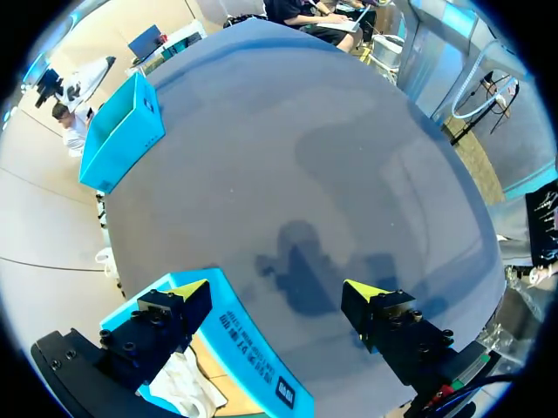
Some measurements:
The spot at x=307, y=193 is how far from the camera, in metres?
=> About 0.332m.
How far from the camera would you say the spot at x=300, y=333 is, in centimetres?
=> Estimated at 28.0cm.
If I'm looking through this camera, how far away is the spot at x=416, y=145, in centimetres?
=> I'd estimate 31.8cm.
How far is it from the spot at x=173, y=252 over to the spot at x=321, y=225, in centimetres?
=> Close to 31.2cm.
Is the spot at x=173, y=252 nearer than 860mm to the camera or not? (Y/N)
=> Y.
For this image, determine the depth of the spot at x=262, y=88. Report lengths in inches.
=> Around 16.1in.
